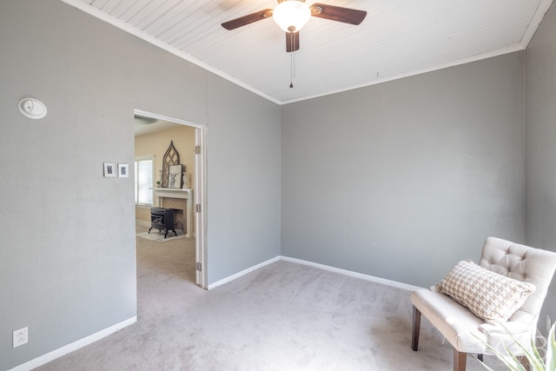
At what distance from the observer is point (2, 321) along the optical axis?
1.64m

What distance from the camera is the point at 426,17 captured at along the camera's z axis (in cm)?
209

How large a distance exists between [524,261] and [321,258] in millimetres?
2472

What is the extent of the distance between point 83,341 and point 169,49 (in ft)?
9.14

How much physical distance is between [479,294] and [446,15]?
2.17m

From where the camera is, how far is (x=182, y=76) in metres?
2.74

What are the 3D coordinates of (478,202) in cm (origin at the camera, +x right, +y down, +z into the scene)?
(223, 19, 275)

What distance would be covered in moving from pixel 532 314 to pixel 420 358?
0.81 m

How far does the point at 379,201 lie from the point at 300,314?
1794 millimetres

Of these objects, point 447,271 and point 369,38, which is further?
point 447,271

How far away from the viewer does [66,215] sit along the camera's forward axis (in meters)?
1.92

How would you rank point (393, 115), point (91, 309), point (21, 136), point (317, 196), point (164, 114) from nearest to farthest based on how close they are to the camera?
point (21, 136) → point (91, 309) → point (164, 114) → point (393, 115) → point (317, 196)

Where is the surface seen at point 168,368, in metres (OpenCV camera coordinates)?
(-0.79, 1.32, 1.78)

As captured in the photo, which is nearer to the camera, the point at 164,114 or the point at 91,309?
the point at 91,309

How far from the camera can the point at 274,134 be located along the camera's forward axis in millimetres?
4141

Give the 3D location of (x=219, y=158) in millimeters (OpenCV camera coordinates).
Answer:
(-756, -347, 3188)

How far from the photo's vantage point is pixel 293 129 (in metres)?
4.12

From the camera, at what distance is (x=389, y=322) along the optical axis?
93.9 inches

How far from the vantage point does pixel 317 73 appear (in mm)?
3154

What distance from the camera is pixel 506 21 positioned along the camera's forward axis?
84.1 inches

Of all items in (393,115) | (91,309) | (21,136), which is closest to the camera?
(21,136)

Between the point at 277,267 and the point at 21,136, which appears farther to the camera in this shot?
the point at 277,267

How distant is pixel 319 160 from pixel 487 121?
203 centimetres
